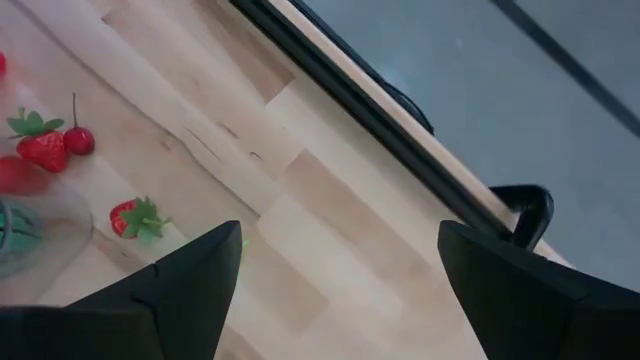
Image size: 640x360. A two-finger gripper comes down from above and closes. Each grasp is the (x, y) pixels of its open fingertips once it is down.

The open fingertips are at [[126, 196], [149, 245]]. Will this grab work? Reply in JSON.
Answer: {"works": true}

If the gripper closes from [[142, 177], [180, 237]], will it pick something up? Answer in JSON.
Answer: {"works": false, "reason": "slips"}

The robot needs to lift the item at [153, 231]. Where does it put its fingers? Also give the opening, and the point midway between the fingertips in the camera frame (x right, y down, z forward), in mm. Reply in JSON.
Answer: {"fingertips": [[138, 250], [139, 185]], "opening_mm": 54, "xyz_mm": [-151, 33, 272]}

